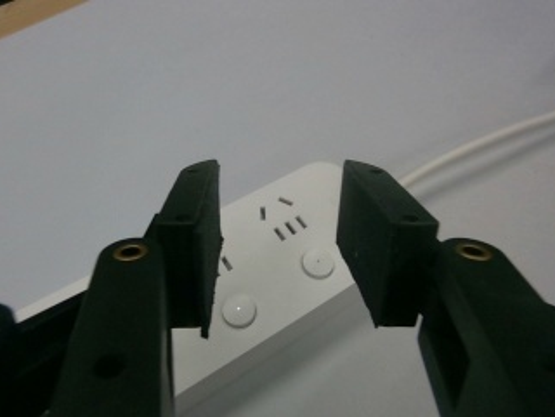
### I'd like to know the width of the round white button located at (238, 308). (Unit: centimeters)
1.4 centimeters

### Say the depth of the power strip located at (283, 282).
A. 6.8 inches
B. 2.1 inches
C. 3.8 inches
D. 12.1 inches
A

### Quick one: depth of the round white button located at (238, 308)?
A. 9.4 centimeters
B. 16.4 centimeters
B

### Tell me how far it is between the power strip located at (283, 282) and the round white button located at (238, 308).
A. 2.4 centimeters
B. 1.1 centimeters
A

